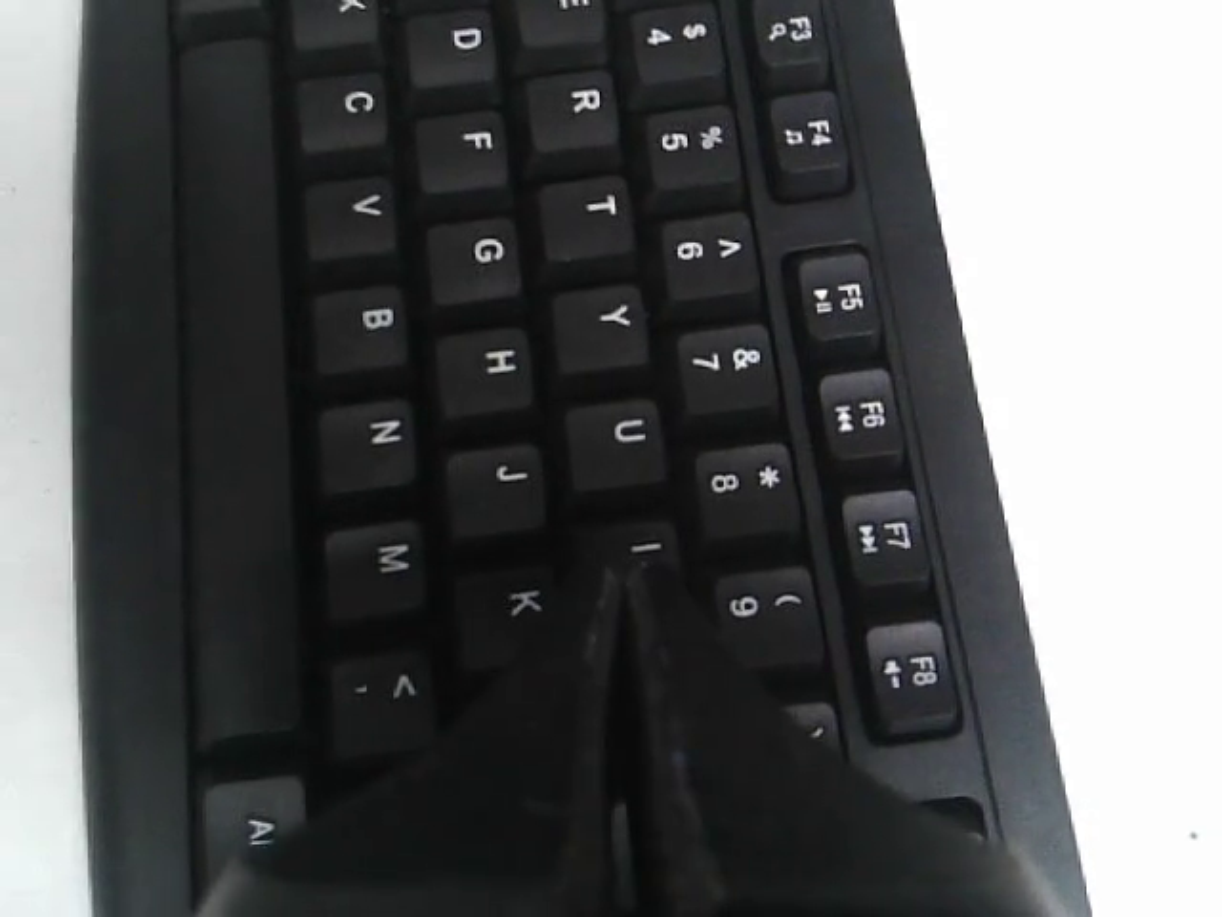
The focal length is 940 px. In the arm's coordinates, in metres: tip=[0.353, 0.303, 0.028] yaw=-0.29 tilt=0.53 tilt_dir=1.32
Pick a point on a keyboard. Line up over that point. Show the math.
Keyboard: pixel (478, 297)
Going straight down, the gripper lands at: (619, 671)
Offset right in the image ≈ -0.024 m
Offset up in the image ≈ 0.057 m
Image right, in the arm's axes = (cos(yaw), sin(yaw)) = (cos(-0.29), sin(-0.29)) = (0.958, -0.286)
Image up, in the arm's axes = (-sin(yaw), cos(yaw)) = (0.286, 0.958)
Move = offset right · image right + offset up · image up = -0.024 · (0.958, -0.286) + 0.057 · (0.286, 0.958) = (-0.007, 0.061) m
Goal = tip + move = (0.353, 0.303) + (-0.007, 0.061) = (0.346, 0.364) m
Distance to move = √((-0.007)² + 0.061²) = 0.061 m
Lined up to begin with (within 0.02 m)? 0.061 ≥ 0.02, so no
